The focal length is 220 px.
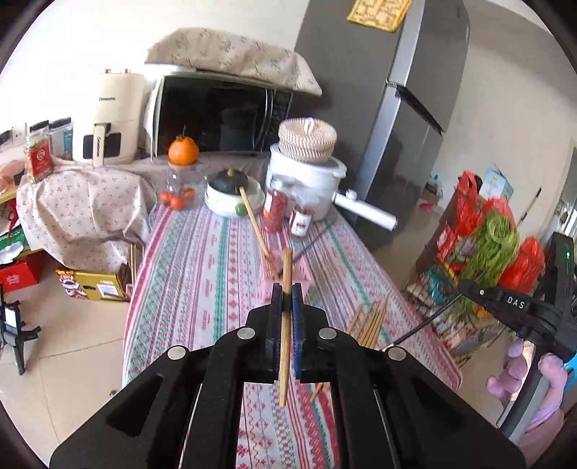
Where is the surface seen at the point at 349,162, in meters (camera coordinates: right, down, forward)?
(0.229, -0.274, 0.783)

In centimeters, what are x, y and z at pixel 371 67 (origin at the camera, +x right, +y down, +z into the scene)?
(30.2, -60.7, 58.9)

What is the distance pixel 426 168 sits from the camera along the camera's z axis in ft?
3.621

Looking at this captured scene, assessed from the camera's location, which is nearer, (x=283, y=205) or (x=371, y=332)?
(x=371, y=332)

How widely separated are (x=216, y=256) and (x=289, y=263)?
1.201 ft

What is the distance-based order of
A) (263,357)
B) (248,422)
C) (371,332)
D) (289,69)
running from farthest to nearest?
(289,69)
(371,332)
(248,422)
(263,357)

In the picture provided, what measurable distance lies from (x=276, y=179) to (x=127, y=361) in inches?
19.05

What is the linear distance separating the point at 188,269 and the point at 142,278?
100 mm

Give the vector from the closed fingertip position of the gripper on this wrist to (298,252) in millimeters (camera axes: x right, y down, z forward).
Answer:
(26, 8, 425)

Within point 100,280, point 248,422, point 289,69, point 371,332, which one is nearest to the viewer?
point 248,422

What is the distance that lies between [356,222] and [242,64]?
2.240 ft

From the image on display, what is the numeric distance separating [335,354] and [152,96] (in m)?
0.725

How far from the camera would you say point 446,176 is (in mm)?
2209

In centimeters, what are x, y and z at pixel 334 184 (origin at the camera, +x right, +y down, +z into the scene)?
(13.3, -14.7, 62.0)

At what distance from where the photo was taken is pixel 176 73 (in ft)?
1.367

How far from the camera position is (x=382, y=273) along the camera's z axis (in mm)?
558

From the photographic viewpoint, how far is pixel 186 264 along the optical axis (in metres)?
0.424

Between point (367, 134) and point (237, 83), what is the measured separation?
47.0 centimetres

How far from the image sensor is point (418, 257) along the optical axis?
126.7 centimetres

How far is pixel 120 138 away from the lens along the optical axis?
0.466 meters

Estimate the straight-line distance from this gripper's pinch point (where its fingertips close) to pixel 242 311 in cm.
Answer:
27.4

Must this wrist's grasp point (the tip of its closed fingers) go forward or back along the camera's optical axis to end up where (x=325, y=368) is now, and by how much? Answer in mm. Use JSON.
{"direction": "back", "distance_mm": 64}

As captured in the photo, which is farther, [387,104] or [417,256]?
[417,256]

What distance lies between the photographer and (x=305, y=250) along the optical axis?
565 mm

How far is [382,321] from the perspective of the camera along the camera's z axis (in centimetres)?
41.4

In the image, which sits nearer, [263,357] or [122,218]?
[263,357]

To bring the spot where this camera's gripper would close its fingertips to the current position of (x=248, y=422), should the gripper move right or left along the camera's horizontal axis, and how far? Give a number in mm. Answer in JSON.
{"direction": "left", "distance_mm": 52}
